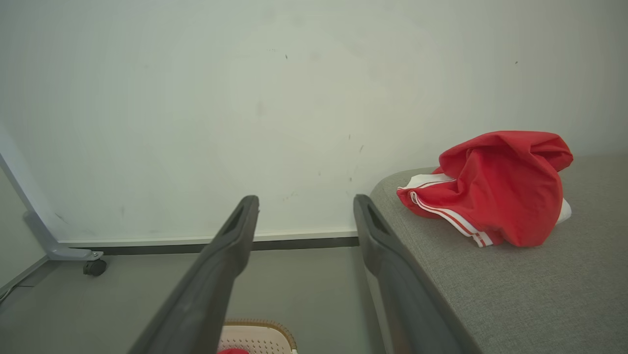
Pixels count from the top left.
Operator: How much distance separates the camera from the surface at <214, 82> in cm?
Robot: ~59.5 cm
Operator: How much distance separates the camera from the surface at <479, 173> in cm?
Robot: ~30.4 cm
Operator: How much distance separates the camera from the surface at <492, 236> in cm?
Robot: ~28.9 cm
